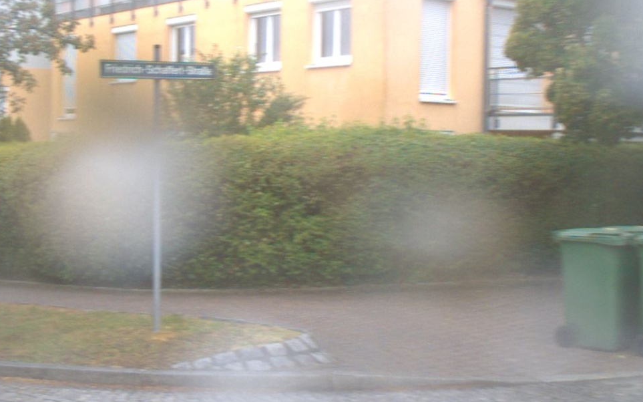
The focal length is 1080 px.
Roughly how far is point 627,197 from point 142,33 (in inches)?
631

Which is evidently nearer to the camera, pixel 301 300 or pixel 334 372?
pixel 334 372

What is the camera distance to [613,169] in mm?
15712

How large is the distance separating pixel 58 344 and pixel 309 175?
6308 mm

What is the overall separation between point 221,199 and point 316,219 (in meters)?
1.63

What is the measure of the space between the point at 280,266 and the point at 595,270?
20.6 feet

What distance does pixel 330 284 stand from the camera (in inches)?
614

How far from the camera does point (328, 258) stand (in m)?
15.7

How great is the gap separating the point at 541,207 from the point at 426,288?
202 centimetres

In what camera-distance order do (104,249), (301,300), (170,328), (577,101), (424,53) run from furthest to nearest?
(424,53)
(104,249)
(301,300)
(577,101)
(170,328)

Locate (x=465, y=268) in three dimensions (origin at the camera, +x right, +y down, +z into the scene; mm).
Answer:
(2072, 919, 15762)

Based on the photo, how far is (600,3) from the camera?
12.9 meters

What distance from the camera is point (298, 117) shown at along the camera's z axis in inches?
797

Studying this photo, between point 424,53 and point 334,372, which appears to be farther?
point 424,53

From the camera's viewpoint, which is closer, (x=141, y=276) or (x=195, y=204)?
(x=195, y=204)

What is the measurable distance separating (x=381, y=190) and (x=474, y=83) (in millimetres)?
8626

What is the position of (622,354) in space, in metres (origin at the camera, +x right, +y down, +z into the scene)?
(2.69, 1.30, 9.89)

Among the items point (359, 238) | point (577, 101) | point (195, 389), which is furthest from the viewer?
point (359, 238)

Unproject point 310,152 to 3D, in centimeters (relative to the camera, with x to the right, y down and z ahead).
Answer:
(-16, -65, 1529)

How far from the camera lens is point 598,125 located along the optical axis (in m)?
12.8

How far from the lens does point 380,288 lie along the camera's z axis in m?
14.9

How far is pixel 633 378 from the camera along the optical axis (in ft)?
28.3

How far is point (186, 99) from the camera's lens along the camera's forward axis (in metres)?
19.6
